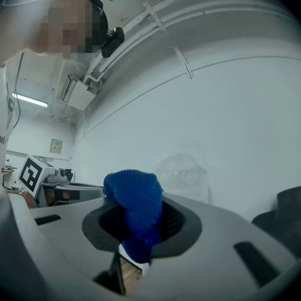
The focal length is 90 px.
Prompt: Which one is closer to the lens, the blue cloth at pixel (134, 202) or pixel (72, 131), in this image? Reply in plain English.
Response: Of pixel (72, 131) and the blue cloth at pixel (134, 202), the one nearer the lens is the blue cloth at pixel (134, 202).

Prompt: Which one is closer to the lens, pixel (91, 166) or pixel (127, 131), in this image? Reply in plain English.
Response: Of pixel (127, 131) and pixel (91, 166), the one nearer the lens is pixel (127, 131).

Prompt: Which one is closer to the lens, pixel (193, 178) or pixel (91, 169), in this image? Reply in plain English.
Response: Of pixel (91, 169) and pixel (193, 178), the one nearer the lens is pixel (193, 178).

Prompt: Which one is closer to the lens, pixel (127, 91) or pixel (187, 91), in this image? Reply in plain English.
Response: Of pixel (187, 91) and pixel (127, 91), the one nearer the lens is pixel (187, 91).

